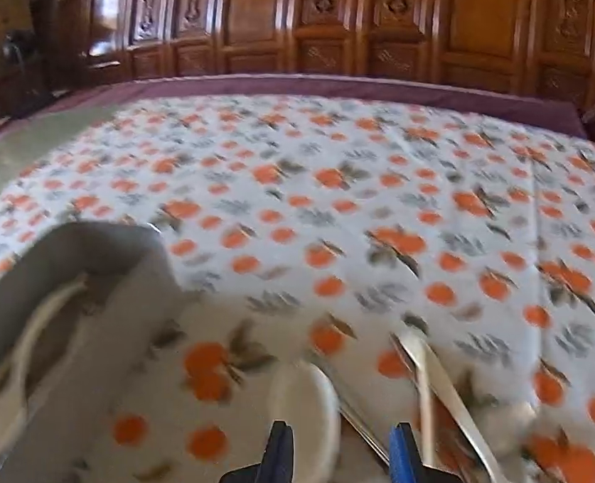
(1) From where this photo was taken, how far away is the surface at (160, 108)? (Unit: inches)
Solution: 29.2 in, roughly.
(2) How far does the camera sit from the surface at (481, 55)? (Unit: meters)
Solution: The depth is 1.083 m.
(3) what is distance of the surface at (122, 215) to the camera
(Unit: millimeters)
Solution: Depth: 421 mm.
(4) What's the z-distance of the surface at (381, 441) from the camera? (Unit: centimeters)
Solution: The surface at (381, 441) sits about 20.1 cm away.
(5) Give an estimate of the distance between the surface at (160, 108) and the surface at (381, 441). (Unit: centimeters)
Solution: About 70.4 cm apart.
